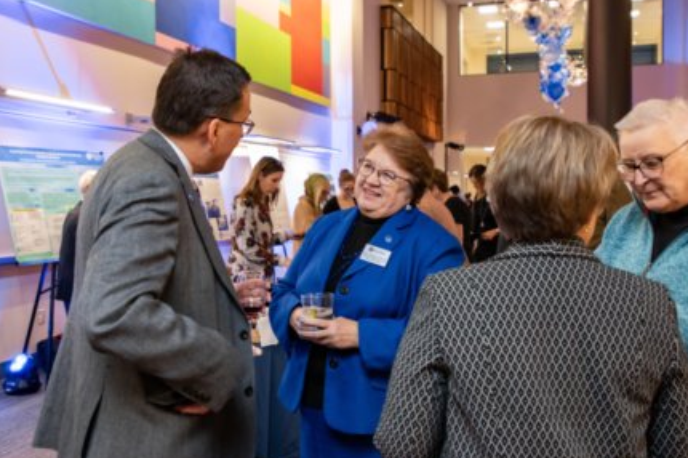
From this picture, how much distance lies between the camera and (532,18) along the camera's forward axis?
10.2 meters

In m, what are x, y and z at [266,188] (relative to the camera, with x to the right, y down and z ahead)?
(-0.58, -0.31, 5.19)

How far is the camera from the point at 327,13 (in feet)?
35.7

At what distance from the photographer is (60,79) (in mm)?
5722

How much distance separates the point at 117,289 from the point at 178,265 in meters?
0.18

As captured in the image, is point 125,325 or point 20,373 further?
point 20,373

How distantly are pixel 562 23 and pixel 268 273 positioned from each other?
24.6 feet

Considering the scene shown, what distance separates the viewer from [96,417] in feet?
4.67

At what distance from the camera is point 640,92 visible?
1672 centimetres

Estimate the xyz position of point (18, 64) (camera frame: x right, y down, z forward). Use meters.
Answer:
(-2.46, -1.24, 5.31)

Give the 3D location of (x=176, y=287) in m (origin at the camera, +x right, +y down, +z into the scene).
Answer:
(-0.34, 0.12, 1.44)

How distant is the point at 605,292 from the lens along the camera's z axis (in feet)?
3.43

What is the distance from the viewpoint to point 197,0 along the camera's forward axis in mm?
7373

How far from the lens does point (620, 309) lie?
104cm

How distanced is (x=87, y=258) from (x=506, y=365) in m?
0.88

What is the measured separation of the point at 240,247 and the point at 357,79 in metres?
7.25

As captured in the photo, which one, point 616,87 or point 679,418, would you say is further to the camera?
point 616,87

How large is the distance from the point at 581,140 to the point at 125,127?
590 cm

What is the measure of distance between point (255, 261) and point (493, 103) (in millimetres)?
14342

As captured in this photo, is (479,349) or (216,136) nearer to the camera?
(479,349)

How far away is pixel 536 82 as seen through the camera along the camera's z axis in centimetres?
1747

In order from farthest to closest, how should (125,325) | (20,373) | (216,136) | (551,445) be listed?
(20,373), (216,136), (125,325), (551,445)

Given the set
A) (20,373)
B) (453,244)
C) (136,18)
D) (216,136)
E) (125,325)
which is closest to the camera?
(125,325)
